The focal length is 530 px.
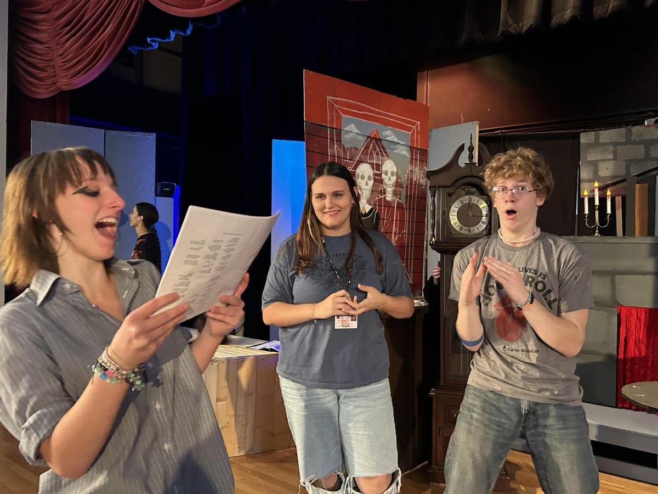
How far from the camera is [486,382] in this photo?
5.82 feet

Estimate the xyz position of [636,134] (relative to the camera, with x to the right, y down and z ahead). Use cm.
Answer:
(225, -82, 389)

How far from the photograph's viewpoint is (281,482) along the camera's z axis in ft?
9.95

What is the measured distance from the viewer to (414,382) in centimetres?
318

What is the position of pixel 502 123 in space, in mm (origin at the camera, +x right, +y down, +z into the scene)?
(1455, -1032, 4461)

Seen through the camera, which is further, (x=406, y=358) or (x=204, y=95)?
(x=204, y=95)

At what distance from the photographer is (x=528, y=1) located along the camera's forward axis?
3396mm

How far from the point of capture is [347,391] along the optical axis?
6.50ft

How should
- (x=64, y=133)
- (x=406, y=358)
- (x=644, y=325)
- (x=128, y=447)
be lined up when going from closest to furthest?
(x=128, y=447) < (x=406, y=358) < (x=644, y=325) < (x=64, y=133)

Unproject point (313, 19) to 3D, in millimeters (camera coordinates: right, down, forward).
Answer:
(-125, -1881, 4402)

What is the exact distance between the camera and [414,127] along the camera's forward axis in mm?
3332

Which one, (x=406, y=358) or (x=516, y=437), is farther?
(x=406, y=358)

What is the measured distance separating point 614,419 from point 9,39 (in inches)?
226

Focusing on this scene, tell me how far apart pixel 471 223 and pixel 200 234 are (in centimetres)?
221

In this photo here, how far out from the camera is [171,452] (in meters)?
1.05

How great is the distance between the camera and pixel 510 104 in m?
4.43

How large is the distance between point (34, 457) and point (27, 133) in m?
4.89

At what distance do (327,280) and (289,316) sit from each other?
20 cm

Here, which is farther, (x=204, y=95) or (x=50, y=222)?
(x=204, y=95)

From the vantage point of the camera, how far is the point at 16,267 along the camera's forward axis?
3.29 feet

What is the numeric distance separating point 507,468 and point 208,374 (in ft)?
6.32

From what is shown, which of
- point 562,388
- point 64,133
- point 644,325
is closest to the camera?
point 562,388

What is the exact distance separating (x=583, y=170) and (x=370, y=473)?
10.4 feet
